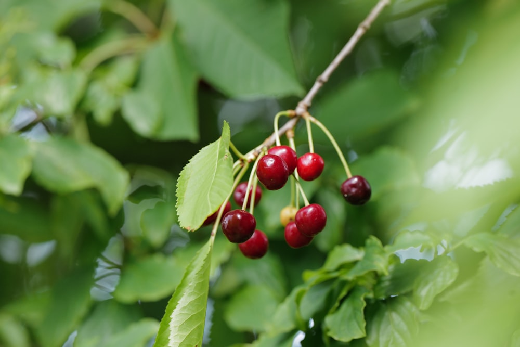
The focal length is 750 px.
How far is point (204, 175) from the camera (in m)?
0.340
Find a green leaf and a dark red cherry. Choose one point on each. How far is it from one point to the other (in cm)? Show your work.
Green leaf: pixel (205, 182), depth ≈ 33.8 cm
Dark red cherry: pixel (238, 226), depth ≈ 36.1 cm
Gap in the image plane ≈ 2.6 cm
Depth gap = 36.1 − 33.8 = 2.3 cm
Total distance = √(gap in the image plane² + depth gap²) = √(2.6² + 2.3²) = 3.5 cm
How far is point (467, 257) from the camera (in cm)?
41.1
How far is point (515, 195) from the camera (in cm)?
41.2
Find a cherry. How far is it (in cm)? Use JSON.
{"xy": [272, 171], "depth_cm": 35.2}
